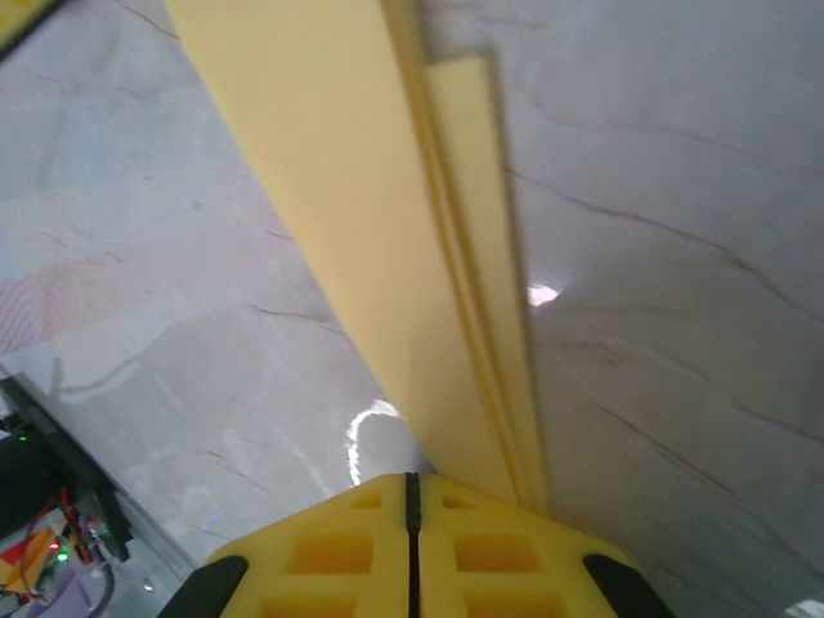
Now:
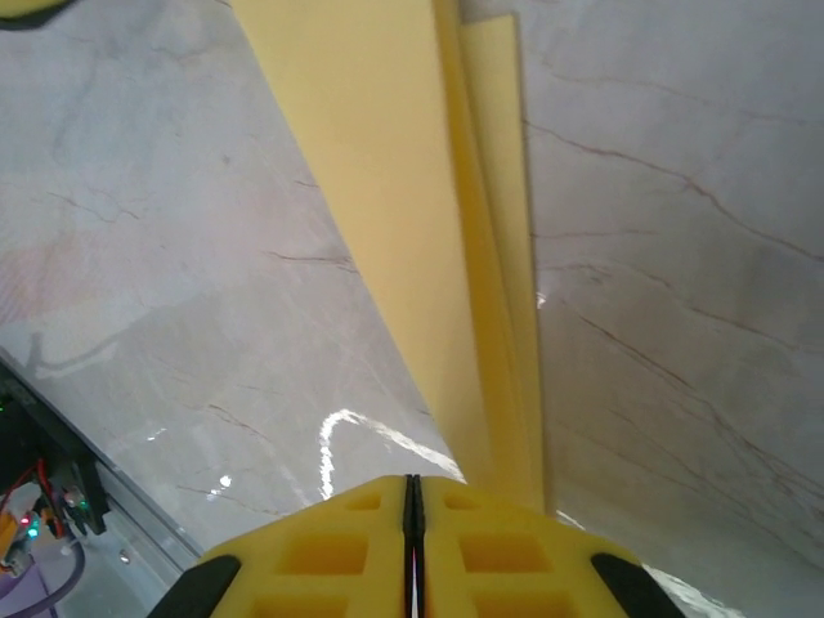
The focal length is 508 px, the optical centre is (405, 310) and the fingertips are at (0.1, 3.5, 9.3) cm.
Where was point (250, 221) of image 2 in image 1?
[227, 271]
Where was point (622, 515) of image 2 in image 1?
out of view
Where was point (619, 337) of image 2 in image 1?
[647, 432]
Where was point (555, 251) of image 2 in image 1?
[558, 326]
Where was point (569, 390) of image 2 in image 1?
[586, 483]
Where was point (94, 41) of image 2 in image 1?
[57, 80]
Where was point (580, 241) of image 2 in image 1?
[590, 317]
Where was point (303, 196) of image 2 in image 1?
[277, 248]
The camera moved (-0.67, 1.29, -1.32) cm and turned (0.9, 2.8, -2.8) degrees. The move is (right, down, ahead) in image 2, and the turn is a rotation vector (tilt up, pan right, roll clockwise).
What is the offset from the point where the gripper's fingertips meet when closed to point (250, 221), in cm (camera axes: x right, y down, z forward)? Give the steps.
Same point in image 1: (227, 271)
Lens distortion: small
Without the rotation = (227, 271) rotated by (-0.9, -2.8, 2.8) degrees = (201, 269)
Shift in x = 201 - 250 = -49 px
Pixels from centre = 201 - 405 = -204 px
Depth = (focal length × move right - pixels from centre × move ahead) / shift = (508 × (-0.67) - (-204) × (-1.32)) / (-49) = (-340.36 - 269.28) / (-49) = -609.64 / (-49) = 12.4 cm
Right of the camera = (x - centre x) × depth / focal length = (250 - 405) × 12.4 / 508 = -3.8 cm
Down from the camera = (y - centre y) × depth / focal length = (221 - 310) × 12.4 / 508 = -2.2 cm
From the fingertips = (right, down, depth) - fingertips = (-3.8, -2.2, 12.4) - (0.1, 3.5, 9.3) = (-3.9, -5.7, 3.1) cm
Between the fingers? no
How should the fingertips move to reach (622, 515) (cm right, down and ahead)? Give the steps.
Same point in image 1: out of view, so can't triangulate
Estimated depth ≈ 8.5 cm
Right of the camera = (x - centre x) × depth / focal length = (622 - 405) × 8.5 / 508 = 3.6 cm
Down from the camera = (y - centre y) × depth / focal length = (515 - 310) × 8.5 / 508 = 3.4 cm
From the fingertips = (right, down, depth) - fingertips = (3.6, 3.4, 8.5) - (0.1, 3.5, 9.3) = (3.5, -0.1, -0.8) cm
Between the fingers? maybe
